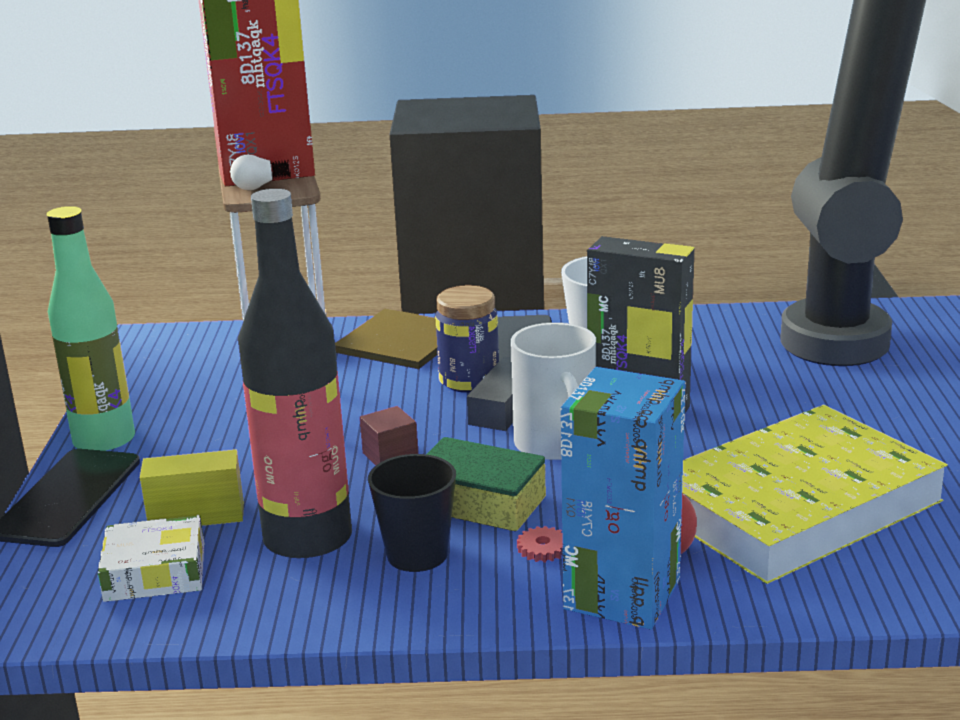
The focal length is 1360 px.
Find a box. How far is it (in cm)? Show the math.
Location: (642, 307)
Endpoints: (587, 322), (691, 325)
Span in pixels = √((691 − 587)² + (325 − 322)²) = 104 px
Actual span ≈ 9.9 cm
Depth = focal length × actual span / span in pixels = 1360 × 9.9 / 104 = 129.5 cm
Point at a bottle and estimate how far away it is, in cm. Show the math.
Location: (86, 341)
Endpoints: (63, 207), (105, 450)
Span in pixels = √((105 − 63)² + (450 − 207)²) = 247 px
Actual span ≈ 23.7 cm
Depth = focal length × actual span / span in pixels = 1360 × 23.7 / 247 = 130.5 cm
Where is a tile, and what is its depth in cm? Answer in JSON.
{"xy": [393, 339], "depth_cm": 148.9}
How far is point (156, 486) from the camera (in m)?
1.15
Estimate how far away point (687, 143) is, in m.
5.22
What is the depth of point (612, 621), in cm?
102.5
